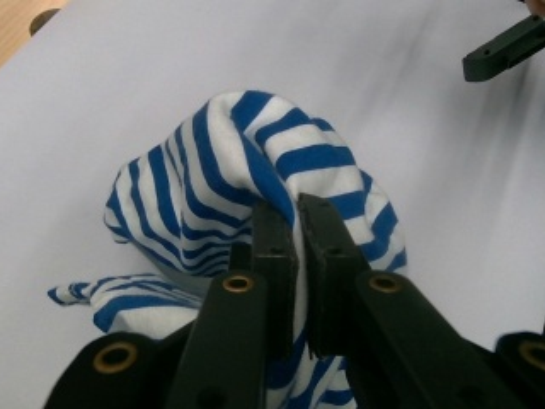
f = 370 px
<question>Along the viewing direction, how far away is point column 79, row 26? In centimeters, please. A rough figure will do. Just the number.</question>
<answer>34</answer>
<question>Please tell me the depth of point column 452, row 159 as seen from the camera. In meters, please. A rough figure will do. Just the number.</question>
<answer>0.32</answer>
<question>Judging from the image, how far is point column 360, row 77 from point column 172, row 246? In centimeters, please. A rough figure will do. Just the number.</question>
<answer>26</answer>
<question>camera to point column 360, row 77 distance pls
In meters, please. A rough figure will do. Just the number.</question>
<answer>0.35</answer>
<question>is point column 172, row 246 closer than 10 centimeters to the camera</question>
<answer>No.</answer>
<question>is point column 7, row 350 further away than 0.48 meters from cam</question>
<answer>No.</answer>
